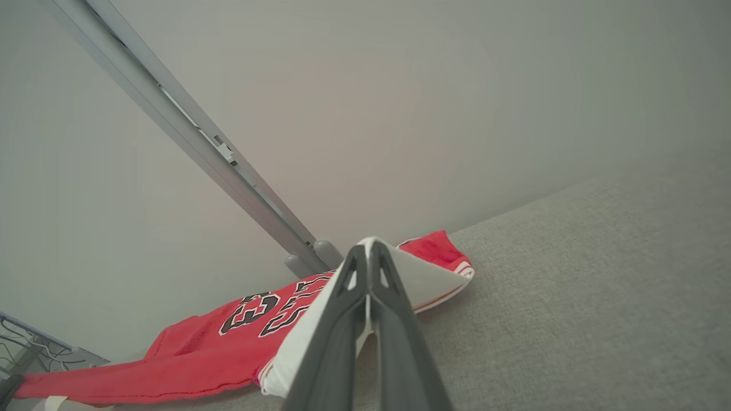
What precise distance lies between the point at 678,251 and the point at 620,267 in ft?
0.092

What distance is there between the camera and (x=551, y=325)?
14.8 cm

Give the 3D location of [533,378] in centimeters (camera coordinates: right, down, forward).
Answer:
(8.2, 7.3, 13.4)

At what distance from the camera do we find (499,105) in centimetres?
34.3

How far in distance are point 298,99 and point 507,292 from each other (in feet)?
1.009

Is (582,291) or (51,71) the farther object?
(51,71)

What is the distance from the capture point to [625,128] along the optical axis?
36.5 cm

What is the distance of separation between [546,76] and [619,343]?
1.046 feet

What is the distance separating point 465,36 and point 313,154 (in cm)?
22.9

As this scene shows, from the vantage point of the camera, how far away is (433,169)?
40.0cm

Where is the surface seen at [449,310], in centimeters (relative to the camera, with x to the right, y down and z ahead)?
(5.7, 5.5, 18.7)

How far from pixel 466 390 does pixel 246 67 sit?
0.372 m

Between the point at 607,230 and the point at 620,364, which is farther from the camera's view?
the point at 607,230

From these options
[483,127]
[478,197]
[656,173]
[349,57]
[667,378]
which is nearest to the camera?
[667,378]

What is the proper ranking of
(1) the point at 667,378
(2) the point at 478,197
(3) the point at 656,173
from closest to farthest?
(1) the point at 667,378 < (3) the point at 656,173 < (2) the point at 478,197

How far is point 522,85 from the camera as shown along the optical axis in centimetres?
32.9

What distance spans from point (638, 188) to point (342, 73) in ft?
0.977

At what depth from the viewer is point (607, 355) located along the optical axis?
0.125 m

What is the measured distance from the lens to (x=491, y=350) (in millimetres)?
154

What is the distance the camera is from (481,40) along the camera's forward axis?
304 mm

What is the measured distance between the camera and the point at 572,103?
1.127 feet

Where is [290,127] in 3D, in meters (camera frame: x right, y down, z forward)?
(-0.096, -0.131, 0.366)

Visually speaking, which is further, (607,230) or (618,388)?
(607,230)
